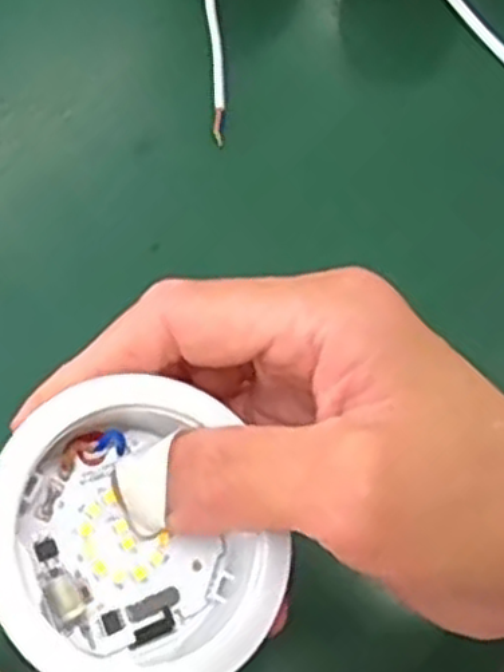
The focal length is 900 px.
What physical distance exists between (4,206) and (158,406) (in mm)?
217

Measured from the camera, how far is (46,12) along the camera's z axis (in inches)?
17.96

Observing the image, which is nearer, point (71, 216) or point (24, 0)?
point (71, 216)

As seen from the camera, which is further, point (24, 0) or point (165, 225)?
point (24, 0)

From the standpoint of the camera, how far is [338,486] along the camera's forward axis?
19.1cm

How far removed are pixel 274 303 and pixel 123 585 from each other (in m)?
0.078

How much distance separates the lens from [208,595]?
0.742ft

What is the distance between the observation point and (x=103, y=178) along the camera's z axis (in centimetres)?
41.1

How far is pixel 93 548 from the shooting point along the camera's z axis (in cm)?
21.9

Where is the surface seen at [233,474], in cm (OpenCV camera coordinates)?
(-0.4, 3.1, 20.3)

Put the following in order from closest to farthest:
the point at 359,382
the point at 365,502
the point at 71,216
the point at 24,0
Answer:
1. the point at 365,502
2. the point at 359,382
3. the point at 71,216
4. the point at 24,0

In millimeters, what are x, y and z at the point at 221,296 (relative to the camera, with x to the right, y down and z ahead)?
(-7, -9, 214)

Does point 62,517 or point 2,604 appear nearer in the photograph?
point 2,604

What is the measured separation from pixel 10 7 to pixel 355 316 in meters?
0.334

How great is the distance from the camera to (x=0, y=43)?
17.63 inches

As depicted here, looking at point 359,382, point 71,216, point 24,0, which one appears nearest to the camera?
point 359,382

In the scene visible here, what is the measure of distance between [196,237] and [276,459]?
0.234 metres

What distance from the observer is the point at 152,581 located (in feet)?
0.728

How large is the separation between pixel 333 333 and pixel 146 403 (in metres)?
0.048

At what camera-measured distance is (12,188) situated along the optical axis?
0.405 metres

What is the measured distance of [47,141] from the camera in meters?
0.417

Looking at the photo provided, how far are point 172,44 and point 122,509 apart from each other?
0.286 meters

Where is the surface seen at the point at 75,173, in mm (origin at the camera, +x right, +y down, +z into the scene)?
(-81, -75, 410)
